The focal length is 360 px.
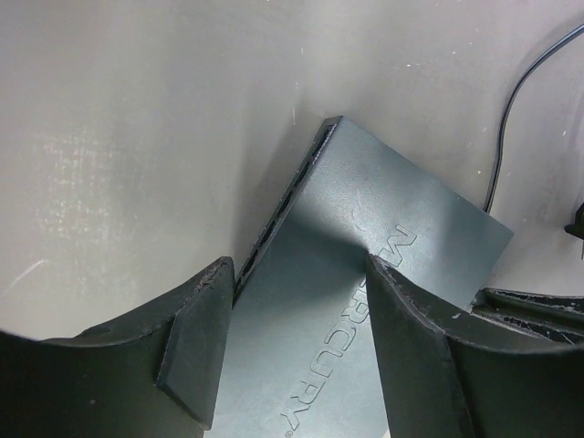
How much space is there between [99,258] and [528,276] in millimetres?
222

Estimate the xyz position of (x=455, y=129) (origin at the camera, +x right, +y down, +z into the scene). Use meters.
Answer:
(0.076, -0.043, 0.170)

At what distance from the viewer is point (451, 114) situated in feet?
0.551

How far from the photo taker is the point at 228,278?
0.450 feet

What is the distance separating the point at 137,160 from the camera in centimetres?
14.4

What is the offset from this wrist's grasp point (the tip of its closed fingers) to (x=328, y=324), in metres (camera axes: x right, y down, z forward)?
(0.012, 0.025, 0.001)

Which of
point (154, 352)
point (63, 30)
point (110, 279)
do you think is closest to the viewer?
point (154, 352)

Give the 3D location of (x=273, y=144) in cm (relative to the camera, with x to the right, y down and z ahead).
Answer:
(-1.0, -3.2, 15.4)

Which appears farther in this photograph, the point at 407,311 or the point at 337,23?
the point at 337,23

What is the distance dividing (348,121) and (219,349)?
95 mm

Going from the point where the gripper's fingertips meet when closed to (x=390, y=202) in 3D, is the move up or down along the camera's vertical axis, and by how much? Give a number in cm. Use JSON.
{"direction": "up", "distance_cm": 2.6}

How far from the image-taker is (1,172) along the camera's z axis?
5.34 inches

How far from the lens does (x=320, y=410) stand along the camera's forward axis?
6.30 inches

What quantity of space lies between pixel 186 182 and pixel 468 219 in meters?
0.122

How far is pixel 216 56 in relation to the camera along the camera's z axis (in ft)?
0.465

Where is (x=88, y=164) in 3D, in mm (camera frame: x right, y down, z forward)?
(-83, -22, 141)

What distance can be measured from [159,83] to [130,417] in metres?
0.119

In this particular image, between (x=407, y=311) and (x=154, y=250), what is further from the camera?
(x=154, y=250)

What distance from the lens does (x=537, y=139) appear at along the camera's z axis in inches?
7.11

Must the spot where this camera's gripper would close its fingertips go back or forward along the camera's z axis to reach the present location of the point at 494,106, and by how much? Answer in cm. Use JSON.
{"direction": "forward", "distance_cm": 2.2}

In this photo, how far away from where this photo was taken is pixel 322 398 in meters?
0.159

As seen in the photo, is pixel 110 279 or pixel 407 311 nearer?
pixel 407 311

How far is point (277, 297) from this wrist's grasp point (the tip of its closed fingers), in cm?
1.6

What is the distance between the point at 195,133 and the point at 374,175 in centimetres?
7.5

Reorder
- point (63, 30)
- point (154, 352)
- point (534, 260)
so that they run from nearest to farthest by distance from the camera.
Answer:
point (154, 352) → point (63, 30) → point (534, 260)

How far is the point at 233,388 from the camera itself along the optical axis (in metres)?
0.149
